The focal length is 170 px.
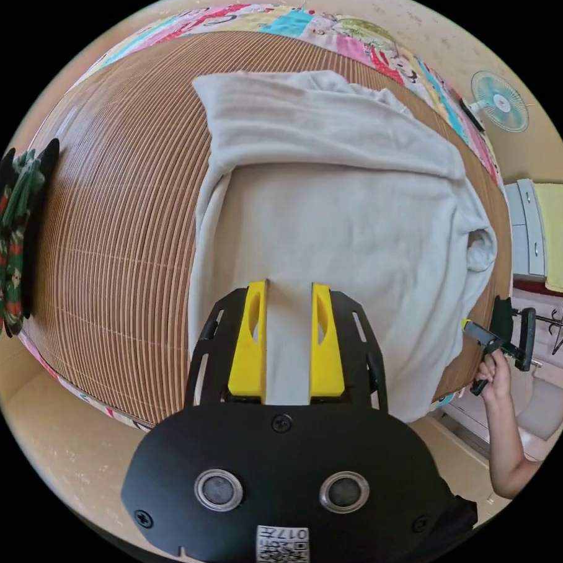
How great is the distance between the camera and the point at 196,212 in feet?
0.56

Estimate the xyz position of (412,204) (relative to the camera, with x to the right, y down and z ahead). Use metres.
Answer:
(0.210, -0.128, 0.220)

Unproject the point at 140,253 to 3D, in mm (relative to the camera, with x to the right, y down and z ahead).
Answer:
(-164, -34, 164)

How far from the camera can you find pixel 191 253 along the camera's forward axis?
0.18 metres

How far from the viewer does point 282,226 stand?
0.626 ft

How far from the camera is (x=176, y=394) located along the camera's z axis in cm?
17.8

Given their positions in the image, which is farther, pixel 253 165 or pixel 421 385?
pixel 421 385

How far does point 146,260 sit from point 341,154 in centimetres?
27.4

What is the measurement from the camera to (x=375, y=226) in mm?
210

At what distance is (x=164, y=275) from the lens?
173mm

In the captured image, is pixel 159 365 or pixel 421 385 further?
pixel 421 385

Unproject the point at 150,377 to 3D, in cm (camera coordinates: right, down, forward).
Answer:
(-17.4, 12.4, 17.1)

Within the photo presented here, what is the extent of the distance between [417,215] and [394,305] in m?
0.16

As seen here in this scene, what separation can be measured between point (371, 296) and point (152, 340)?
0.28 metres

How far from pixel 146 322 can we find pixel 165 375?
7.1 centimetres

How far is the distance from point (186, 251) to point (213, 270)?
0.126 ft

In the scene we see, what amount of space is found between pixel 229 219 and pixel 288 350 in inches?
6.46

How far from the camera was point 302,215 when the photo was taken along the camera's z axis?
0.19 metres

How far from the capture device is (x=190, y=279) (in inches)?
6.48

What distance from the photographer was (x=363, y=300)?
0.693ft
